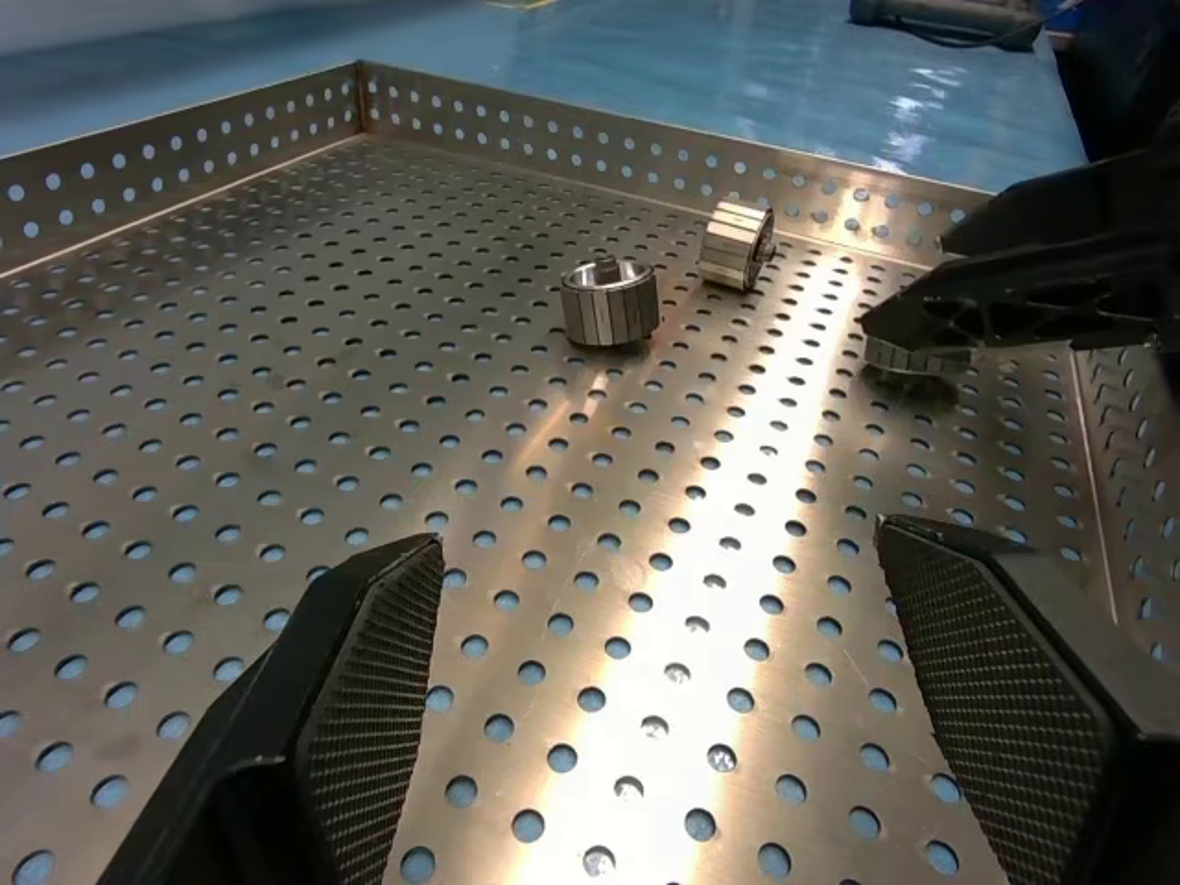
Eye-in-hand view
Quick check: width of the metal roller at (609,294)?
3.6 cm
